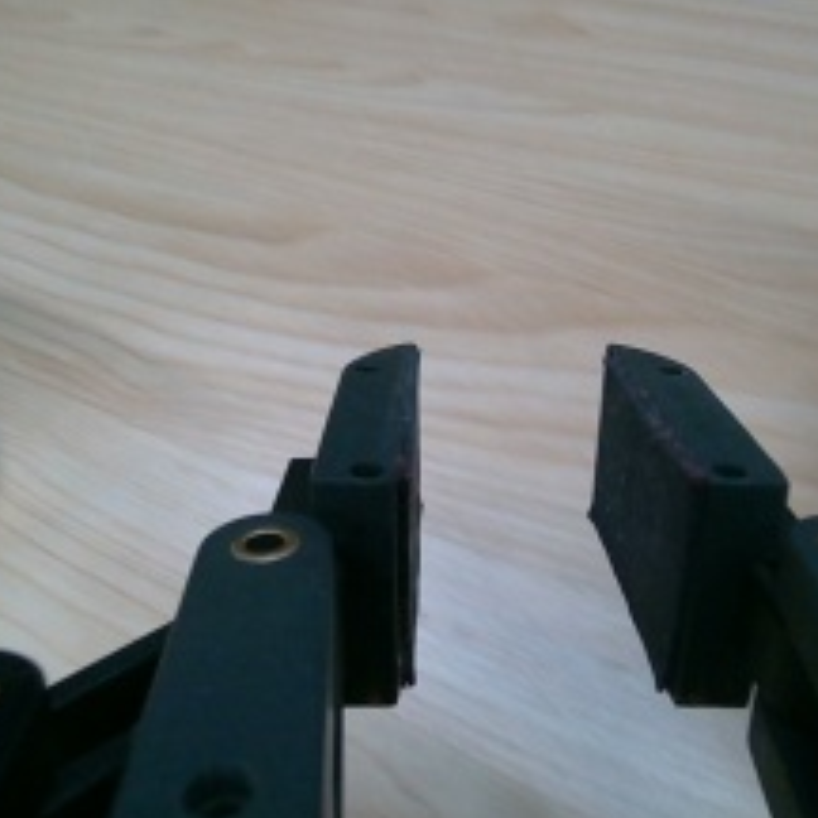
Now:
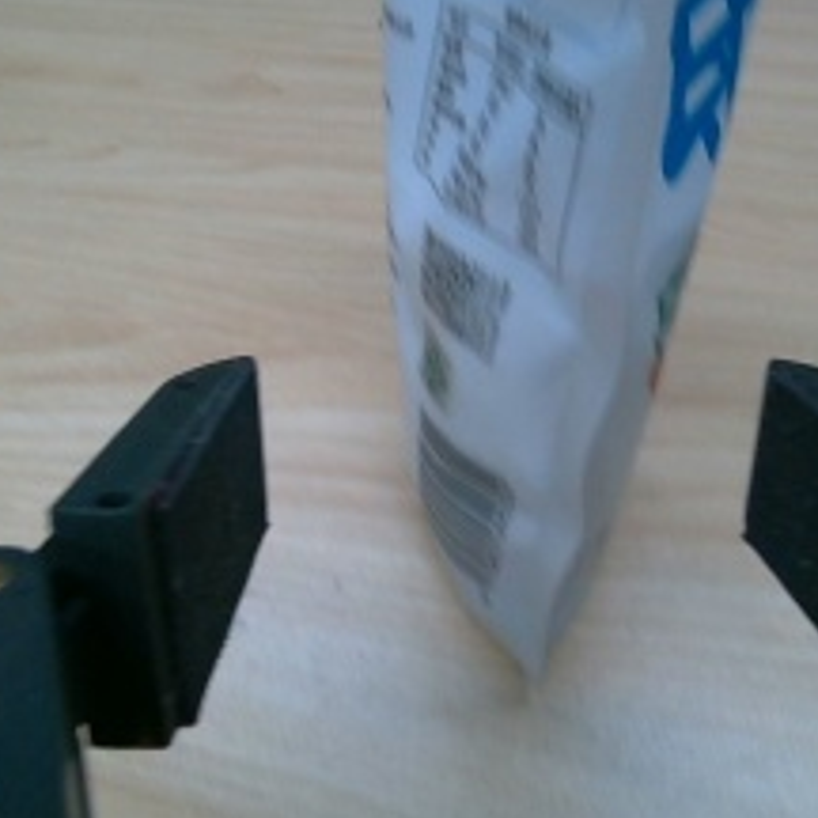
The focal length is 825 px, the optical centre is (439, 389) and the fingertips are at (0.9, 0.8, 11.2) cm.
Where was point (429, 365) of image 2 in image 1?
out of view
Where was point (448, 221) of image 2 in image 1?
out of view
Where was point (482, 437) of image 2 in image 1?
out of view
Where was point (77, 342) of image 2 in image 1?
[418, 281]
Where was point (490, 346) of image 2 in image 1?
out of view
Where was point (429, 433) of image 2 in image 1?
out of view
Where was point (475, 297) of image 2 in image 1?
out of view
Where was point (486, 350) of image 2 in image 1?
out of view
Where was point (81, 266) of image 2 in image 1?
[406, 200]
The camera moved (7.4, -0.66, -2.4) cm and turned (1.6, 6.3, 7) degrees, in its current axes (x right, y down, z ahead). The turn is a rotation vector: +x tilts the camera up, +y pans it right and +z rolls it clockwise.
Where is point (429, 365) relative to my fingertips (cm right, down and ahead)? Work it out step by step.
In image 1: out of view, so can't triangulate
Depth by eye ≈ 14.1 cm
Right of the camera = (x - centre x) × depth / focal length = (429 - 439) × 14.1 / 825 = -0.2 cm
Down from the camera = (y - centre y) × depth / focal length = (365 - 389) × 14.1 / 825 = -0.4 cm
Offset = (right, down, depth) - fingertips = (-0.2, -0.4, 14.1) - (0.9, 0.8, 11.2) = (-1.1, -1.2, 2.9) cm
Between the fingers? no
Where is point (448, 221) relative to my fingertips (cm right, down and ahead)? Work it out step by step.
In image 1: out of view, so can't triangulate
Depth by eye ≈ 10.8 cm
Right of the camera = (x - centre x) × depth / focal length = (448 - 439) × 10.8 / 825 = 0.1 cm
Down from the camera = (y - centre y) × depth / focal length = (221 - 389) × 10.8 / 825 = -2.2 cm
Offset = (right, down, depth) - fingertips = (0.1, -2.2, 10.8) - (0.9, 0.8, 11.2) = (-0.8, -3.0, -0.4) cm
Between the fingers? no
